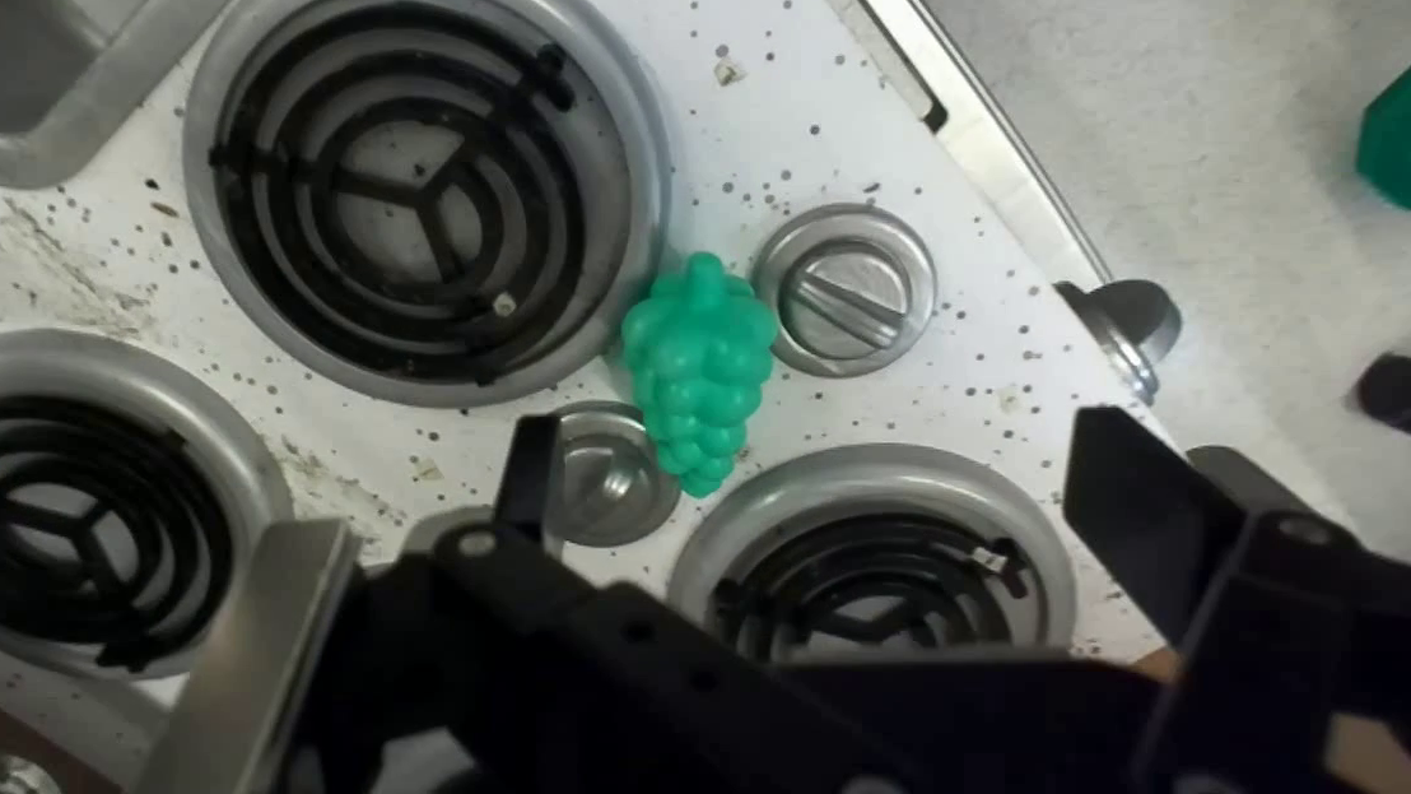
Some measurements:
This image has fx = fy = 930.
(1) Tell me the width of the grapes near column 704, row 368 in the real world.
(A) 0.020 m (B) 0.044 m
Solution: (B) 0.044 m
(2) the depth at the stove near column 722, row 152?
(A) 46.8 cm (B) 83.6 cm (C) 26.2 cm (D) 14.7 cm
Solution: (C) 26.2 cm
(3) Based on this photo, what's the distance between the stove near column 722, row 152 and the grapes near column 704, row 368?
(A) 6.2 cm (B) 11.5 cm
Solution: (A) 6.2 cm
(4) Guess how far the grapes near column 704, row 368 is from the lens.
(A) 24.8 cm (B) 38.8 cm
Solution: (A) 24.8 cm
